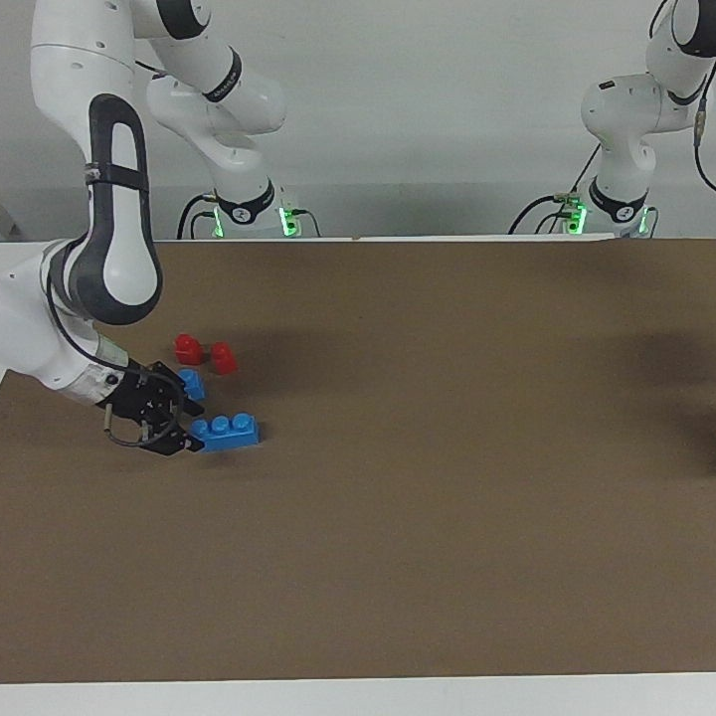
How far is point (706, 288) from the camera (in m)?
1.173
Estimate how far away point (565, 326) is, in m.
1.118
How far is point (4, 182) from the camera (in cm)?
182.4
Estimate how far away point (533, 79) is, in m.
1.632
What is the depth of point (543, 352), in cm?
108.5
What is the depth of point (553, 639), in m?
0.811
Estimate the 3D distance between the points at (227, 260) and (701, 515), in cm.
96.3
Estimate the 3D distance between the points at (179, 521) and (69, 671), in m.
0.218
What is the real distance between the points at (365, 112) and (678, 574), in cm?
139.9
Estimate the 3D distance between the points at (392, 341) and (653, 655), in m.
0.631
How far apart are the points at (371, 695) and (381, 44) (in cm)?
145.1
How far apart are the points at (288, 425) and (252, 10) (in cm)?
108.1
